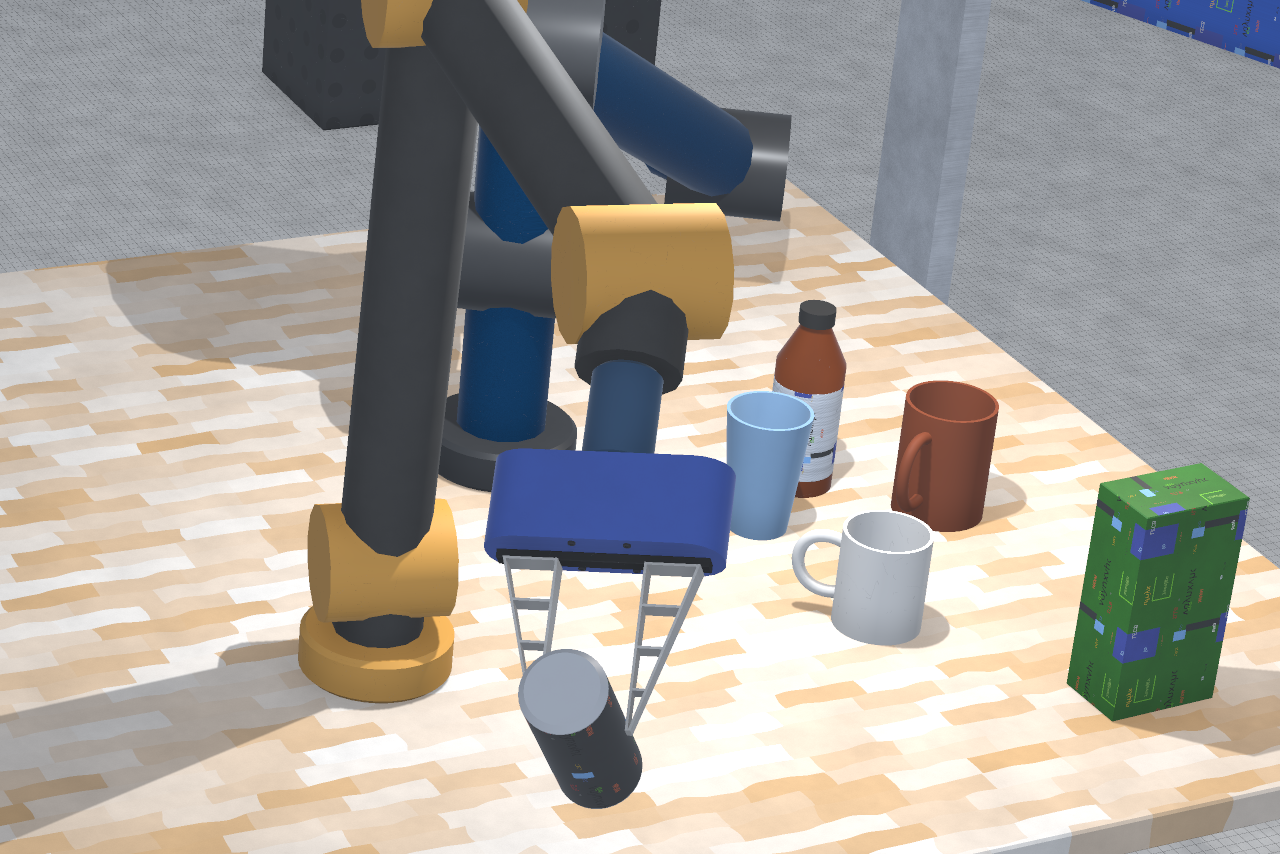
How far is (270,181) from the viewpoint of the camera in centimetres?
573.5

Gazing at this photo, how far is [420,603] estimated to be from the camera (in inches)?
107.17

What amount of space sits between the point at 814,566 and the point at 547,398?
266 millimetres

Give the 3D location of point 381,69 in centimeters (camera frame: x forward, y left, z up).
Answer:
(592.8, 40.9, 56.5)

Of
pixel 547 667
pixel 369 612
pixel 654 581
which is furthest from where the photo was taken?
pixel 654 581

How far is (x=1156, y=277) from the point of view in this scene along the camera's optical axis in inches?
225.32

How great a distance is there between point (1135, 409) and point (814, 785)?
268.7 centimetres

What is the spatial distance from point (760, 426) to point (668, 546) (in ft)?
2.62

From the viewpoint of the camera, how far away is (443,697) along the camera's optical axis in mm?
2754

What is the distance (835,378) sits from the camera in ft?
10.00

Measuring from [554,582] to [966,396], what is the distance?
89.5cm

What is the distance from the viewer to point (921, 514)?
3055mm

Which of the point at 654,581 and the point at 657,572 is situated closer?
the point at 657,572

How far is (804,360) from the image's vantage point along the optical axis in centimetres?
303.9

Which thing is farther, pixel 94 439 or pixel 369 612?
pixel 94 439

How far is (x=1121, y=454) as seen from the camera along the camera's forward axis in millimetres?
3216

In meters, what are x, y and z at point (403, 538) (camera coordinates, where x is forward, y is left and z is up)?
(2.697, 0.170, -0.080)
